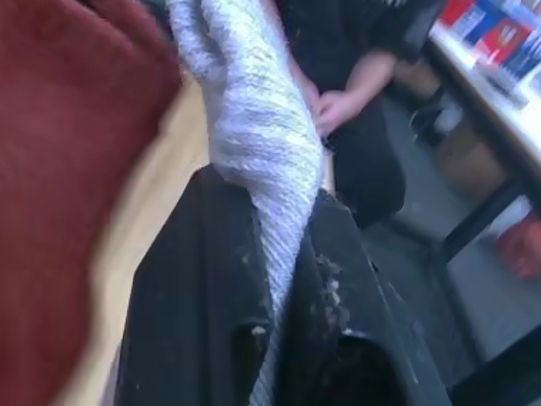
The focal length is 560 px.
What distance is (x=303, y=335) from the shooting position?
0.215 ft

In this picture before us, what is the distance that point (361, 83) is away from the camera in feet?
3.51

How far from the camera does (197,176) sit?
0.252 feet

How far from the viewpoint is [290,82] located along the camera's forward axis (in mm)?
80

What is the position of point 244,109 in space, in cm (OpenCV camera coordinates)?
(-0.4, -1.2, 7.3)

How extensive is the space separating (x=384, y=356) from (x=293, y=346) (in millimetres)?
10

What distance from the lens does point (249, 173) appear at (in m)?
0.07

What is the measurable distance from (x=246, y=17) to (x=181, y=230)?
35 millimetres

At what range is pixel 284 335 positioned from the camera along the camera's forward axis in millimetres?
68

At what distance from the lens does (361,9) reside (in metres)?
1.01

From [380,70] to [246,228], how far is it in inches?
41.48

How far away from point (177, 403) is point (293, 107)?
0.04 meters

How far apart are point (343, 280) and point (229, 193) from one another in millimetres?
18

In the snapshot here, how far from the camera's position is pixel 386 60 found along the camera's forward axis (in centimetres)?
106.7

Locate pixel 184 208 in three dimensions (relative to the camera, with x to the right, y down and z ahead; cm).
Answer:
(-1.1, 0.1, 7.4)

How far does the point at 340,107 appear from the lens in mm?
1040

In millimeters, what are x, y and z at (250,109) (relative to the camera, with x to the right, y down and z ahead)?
(-3, -12, 73)
